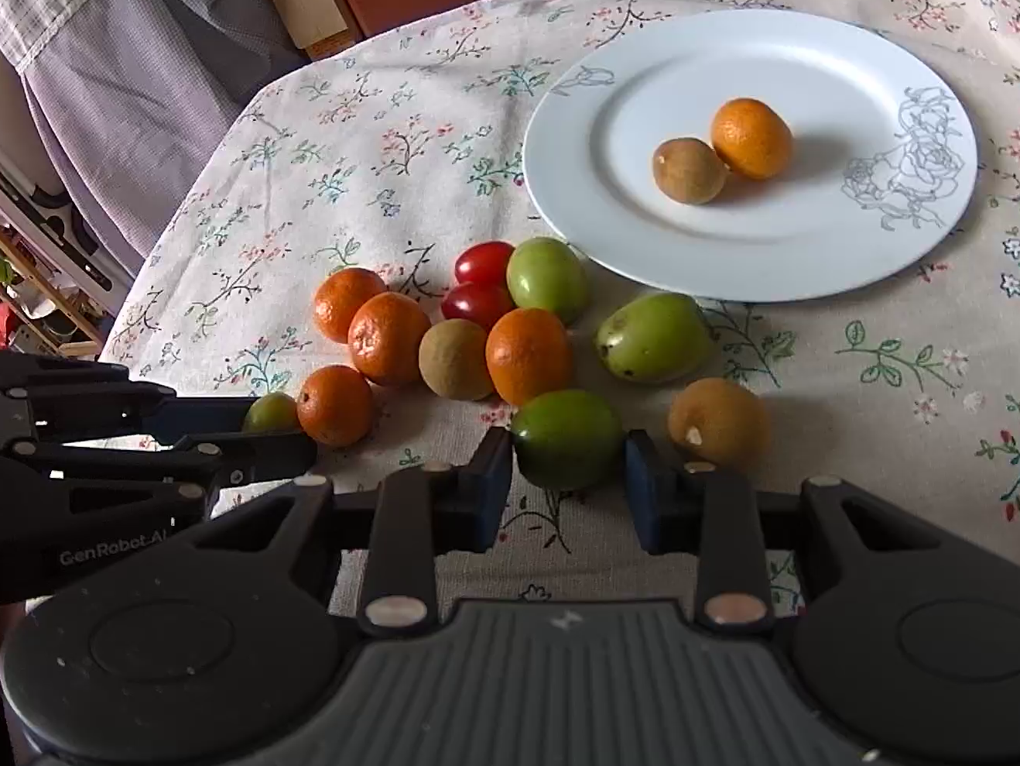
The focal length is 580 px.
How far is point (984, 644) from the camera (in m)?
0.042
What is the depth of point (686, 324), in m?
0.169
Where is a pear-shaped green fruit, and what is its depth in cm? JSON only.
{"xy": [655, 338], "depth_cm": 16.9}
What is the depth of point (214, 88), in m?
0.500
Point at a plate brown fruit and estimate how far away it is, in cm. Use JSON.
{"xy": [689, 171], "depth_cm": 20.6}
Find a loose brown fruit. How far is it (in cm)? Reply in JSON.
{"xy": [717, 421], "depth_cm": 14.5}
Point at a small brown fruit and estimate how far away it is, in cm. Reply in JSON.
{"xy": [455, 361], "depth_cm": 18.4}
